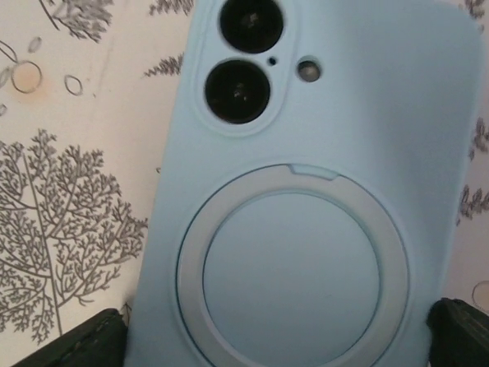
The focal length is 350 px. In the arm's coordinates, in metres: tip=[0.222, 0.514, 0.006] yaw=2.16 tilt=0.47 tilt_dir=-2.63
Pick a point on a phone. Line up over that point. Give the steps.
Phone: pixel (302, 221)
Going straight down, the gripper lands at: (281, 326)
Offset right in the picture ~ 0.005 m
Offset up in the picture ~ 0.028 m
Picture right, in the arm's axes = (cos(yaw), sin(yaw)) = (cos(2.16), sin(2.16)) = (-0.556, 0.831)
Picture up, in the arm's axes = (-sin(yaw), cos(yaw)) = (-0.831, -0.556)
Move = offset right * picture right + offset up * picture up = 0.005 * (-0.556, 0.831) + 0.028 * (-0.831, -0.556) = (-0.026, -0.011) m
Goal = tip + move = (0.222, 0.514) + (-0.026, -0.011) = (0.196, 0.503) m
Length of the move = sqrt((-0.026)**2 + (-0.011)**2) = 0.028 m
Already lined up (within 0.02 m)? 0.028 >= 0.02, so no
